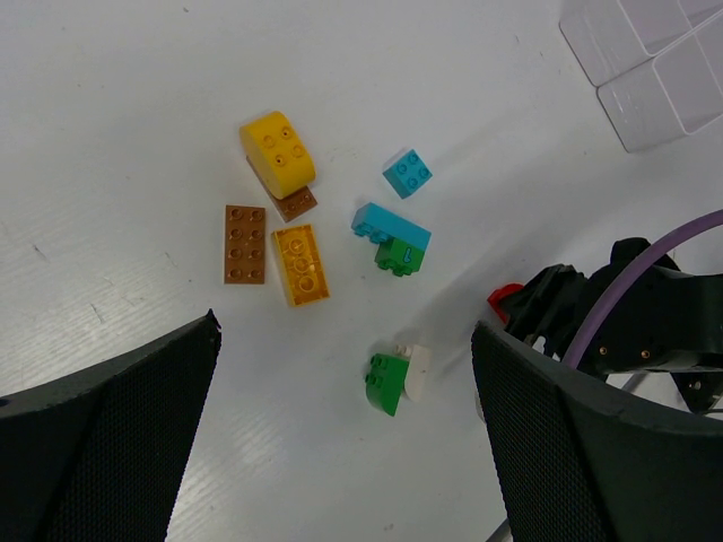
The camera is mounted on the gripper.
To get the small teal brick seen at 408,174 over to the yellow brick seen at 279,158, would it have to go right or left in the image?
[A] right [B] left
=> B
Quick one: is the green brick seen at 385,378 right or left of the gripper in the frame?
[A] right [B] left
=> A
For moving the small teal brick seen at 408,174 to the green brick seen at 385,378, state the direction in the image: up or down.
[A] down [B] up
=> A
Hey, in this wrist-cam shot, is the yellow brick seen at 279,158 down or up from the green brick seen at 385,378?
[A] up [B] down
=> A
